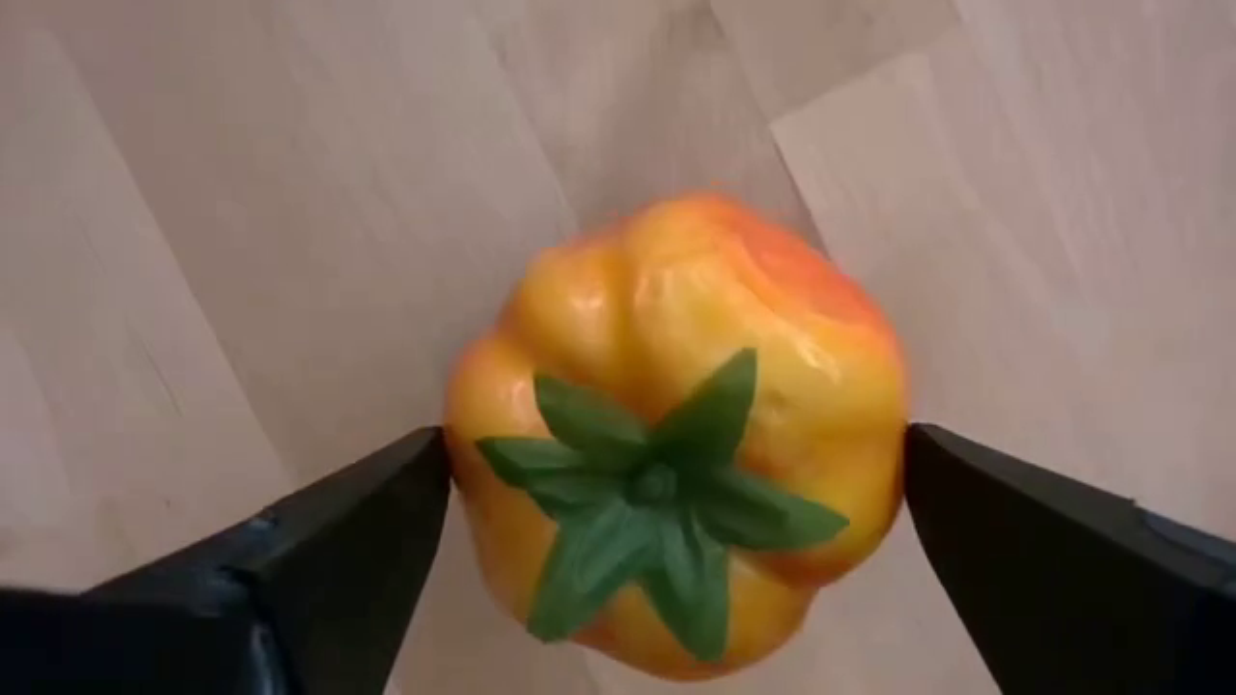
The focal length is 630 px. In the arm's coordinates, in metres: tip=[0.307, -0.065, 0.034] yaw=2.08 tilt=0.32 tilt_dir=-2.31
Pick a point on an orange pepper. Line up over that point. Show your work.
Orange pepper: at (680, 425)
Spot straight below the gripper: (677, 456)
Gap right in the picture ≈ 0.000 m
Gap up in the picture ≈ 0.009 m
Picture right, in the arm's axes = (cos(yaw), sin(yaw)) = (cos(2.08), sin(2.08)) = (-0.487, 0.873)
Picture up, in the arm's axes = (-sin(yaw), cos(yaw)) = (-0.873, -0.487)
Move = gap right * picture right + gap up * picture up = 0.000 * (-0.487, 0.873) + 0.009 * (-0.873, -0.487) = (-0.008, -0.004) m
Goal = tip + move = (0.307, -0.065) + (-0.008, -0.004) = (0.299, -0.069) m
Length of the move = sqrt((-0.008)^2 + (-0.004)^2) = 0.009 m
Lined up before the move (within 0.02 m)? 0.009 < 0.02, so yes
